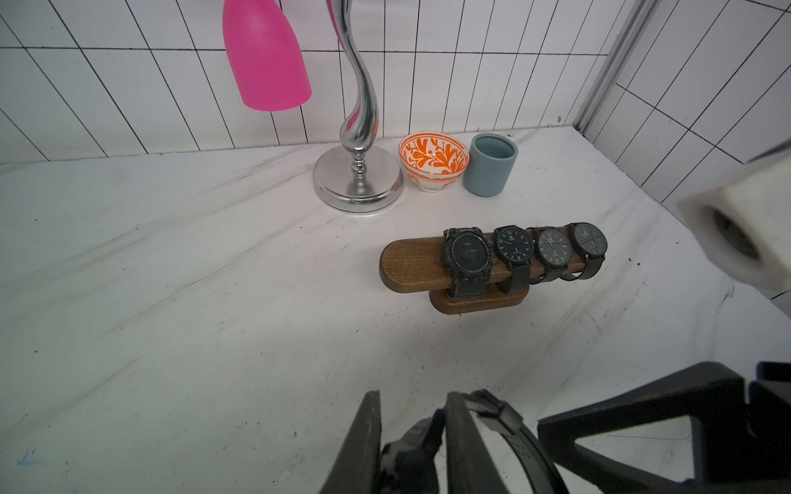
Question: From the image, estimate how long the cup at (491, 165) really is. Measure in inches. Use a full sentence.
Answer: Judging from the image, the cup at (491, 165) is about 4.0 inches long.

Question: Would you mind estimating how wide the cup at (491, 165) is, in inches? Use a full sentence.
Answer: The true width of the cup at (491, 165) is 2.6 inches.

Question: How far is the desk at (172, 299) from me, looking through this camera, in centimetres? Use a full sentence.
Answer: The desk at (172, 299) has a depth from the camera of 30.4 centimetres.

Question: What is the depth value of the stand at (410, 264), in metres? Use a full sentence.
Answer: Along the camera's viewing axis, the stand at (410, 264) is 0.266 metres out.

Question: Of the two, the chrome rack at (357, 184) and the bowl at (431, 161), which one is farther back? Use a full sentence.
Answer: Looking at the chrome rack at (357, 184) and the bowl at (431, 161), the one further back is the bowl.

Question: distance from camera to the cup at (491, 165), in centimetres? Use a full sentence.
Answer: In camera coordinates, the cup at (491, 165) has a depth of 42.3 centimetres.

